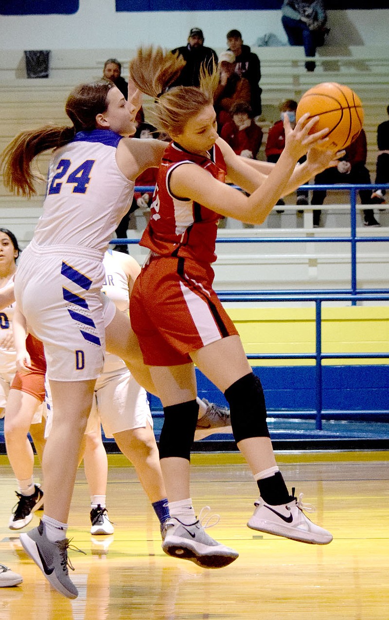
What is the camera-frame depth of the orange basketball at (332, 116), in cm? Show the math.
Opposite edges: (309, 89), (355, 139)
True size across the line of sight ≈ 23.1 cm
Apparent size = √((355 − 309)² + (139 − 89)²) = 68 px
Focal length ≈ 1540 px
Depth = focal length × true size / apparent size = 1540 × 23.1 / 68 = 523.1 cm
